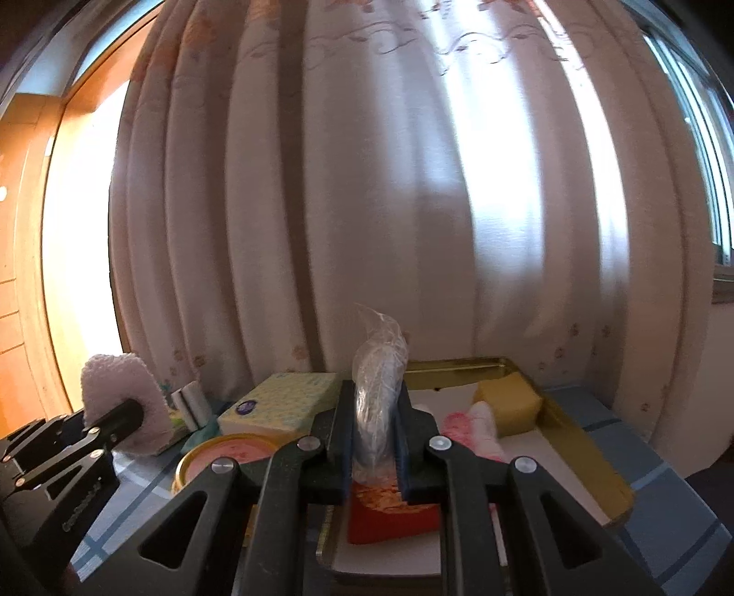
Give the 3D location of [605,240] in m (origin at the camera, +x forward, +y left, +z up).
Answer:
(0.266, -0.313, 0.101)

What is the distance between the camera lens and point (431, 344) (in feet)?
1.147

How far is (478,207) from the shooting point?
0.954 ft

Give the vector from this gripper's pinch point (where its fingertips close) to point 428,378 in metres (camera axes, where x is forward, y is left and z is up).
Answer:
(0.235, -0.077, -0.045)

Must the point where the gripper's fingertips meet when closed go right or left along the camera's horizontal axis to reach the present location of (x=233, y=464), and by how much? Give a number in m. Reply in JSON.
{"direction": "left", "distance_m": 0.039}

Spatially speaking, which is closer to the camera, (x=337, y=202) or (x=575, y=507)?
(x=575, y=507)

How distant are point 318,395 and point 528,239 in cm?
30.2

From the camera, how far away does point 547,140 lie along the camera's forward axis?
23.9 cm

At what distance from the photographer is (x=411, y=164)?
0.276 meters

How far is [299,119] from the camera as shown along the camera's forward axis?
0.280m

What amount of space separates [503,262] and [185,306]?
1.344 feet

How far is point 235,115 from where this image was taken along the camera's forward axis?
0.261 meters

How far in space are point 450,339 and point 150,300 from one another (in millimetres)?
439

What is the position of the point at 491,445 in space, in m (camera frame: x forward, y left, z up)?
(0.177, -0.088, -0.094)

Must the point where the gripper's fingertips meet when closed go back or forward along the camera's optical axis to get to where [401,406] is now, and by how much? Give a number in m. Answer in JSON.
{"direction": "back", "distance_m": 0.029}

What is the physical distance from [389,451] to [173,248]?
360 mm

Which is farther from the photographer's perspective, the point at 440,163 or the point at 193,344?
the point at 193,344

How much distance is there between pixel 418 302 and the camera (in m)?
0.329

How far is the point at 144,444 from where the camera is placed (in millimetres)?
127

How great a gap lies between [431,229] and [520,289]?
13.3 cm

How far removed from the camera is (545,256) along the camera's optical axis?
0.292 meters

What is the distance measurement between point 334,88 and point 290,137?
8.3 cm

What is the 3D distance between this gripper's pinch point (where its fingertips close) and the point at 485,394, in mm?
187

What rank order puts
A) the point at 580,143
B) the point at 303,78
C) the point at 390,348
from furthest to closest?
the point at 303,78 → the point at 580,143 → the point at 390,348

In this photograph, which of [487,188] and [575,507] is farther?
[487,188]

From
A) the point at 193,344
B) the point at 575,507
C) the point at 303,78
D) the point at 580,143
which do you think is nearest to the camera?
the point at 575,507

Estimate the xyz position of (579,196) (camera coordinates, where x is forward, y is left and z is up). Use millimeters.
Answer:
(248, -253, 146)
